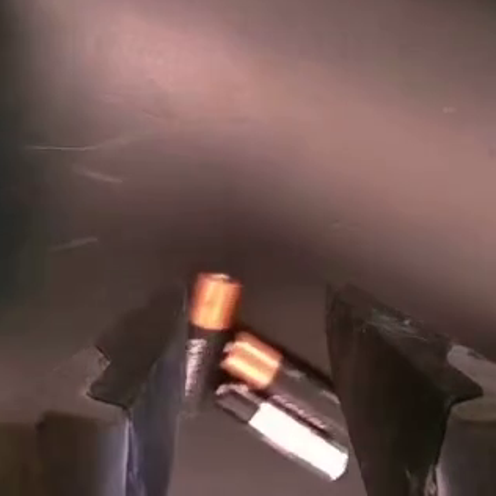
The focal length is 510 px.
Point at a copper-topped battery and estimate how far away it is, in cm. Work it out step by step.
Location: (217, 289)
Edges: (209, 328), (220, 274)
Size in the image = sqrt((220 - 209)**2 + (328 - 274)**2) = 55 px
True size ~ 1.9 cm
Distance from the camera = focal length * true size / size in the image = 510 * 1.9 / 55 = 17.6 cm
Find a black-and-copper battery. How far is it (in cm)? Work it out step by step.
Location: (297, 391)
Edges: (277, 405), (301, 370)
Size in the image = sqrt((301 - 277)**2 + (405 - 370)**2) = 42 px
True size ~ 1.5 cm
Distance from the camera = focal length * true size / size in the image = 510 * 1.5 / 42 = 18.2 cm
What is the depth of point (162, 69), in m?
0.182
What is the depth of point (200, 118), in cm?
18.3
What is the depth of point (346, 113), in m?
0.181
